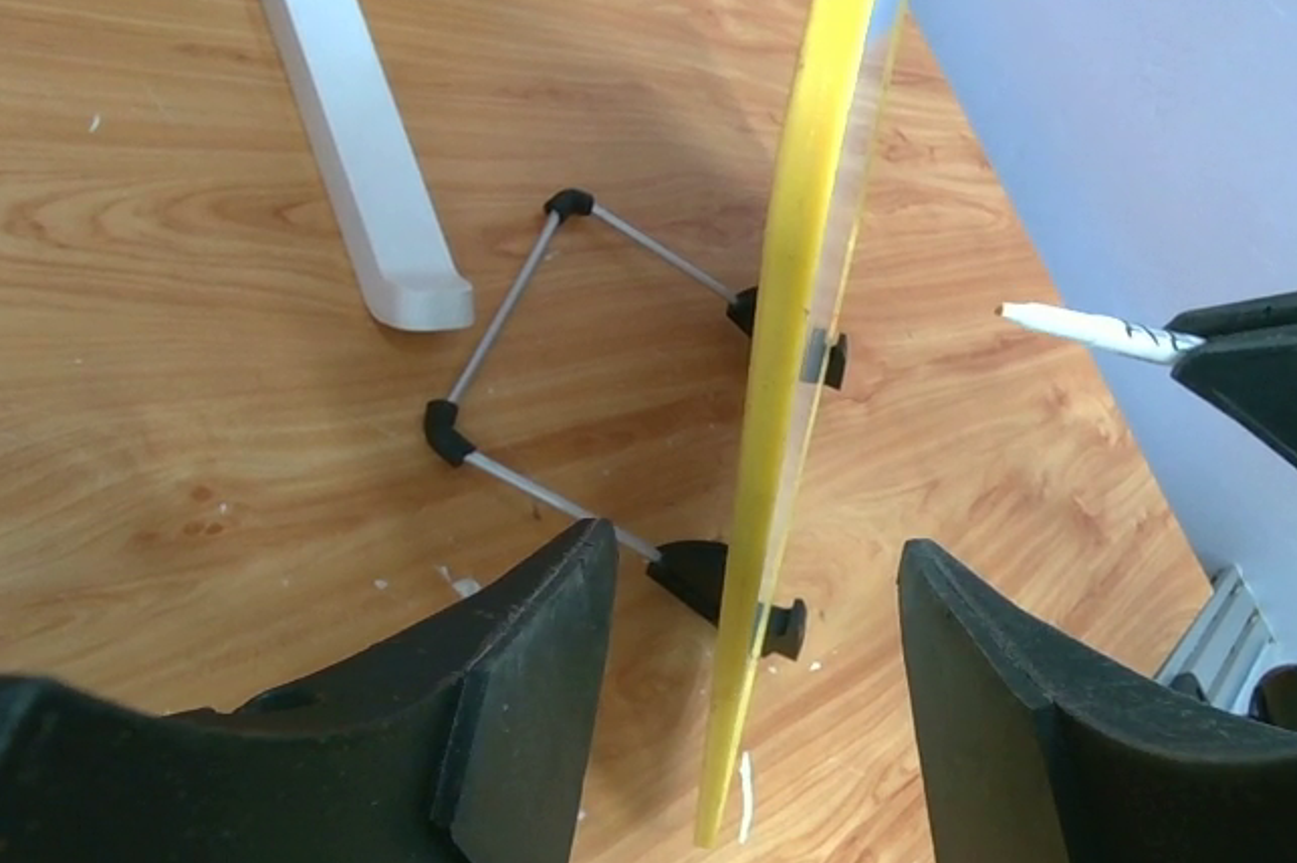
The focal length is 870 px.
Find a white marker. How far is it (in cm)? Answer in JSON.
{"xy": [1108, 333], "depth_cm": 25.4}
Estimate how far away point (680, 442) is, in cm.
39.1
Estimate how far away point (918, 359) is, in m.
0.560
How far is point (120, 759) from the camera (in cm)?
4.0
